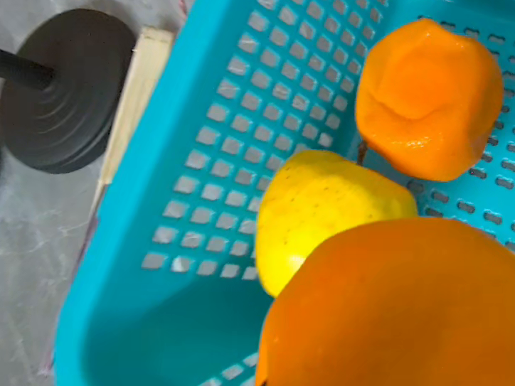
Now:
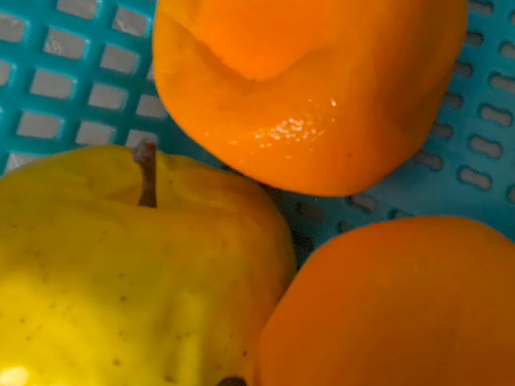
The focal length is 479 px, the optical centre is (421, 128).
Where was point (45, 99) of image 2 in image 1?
[288, 130]
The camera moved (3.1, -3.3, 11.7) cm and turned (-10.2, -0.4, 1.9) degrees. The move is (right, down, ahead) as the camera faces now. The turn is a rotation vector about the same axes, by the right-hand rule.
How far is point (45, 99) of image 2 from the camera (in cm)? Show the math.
In image 1: (288, 130)
Lens distortion: small
Without the rotation = (288, 130) rotated by (10.2, 0.4, -1.9) degrees = (288, 48)
Shift in x = 288 - 45 = 243 px
Pixels from centre = 288 - 421 = -133 px
Depth = (focal length · move right - pixels from centre · move ahead) / shift = (479 · 3.1 - (-133) · 11.7) / 243 = (1484.9 - (-1556.1)) / 243 = 3041 / 243 = 12.5 cm
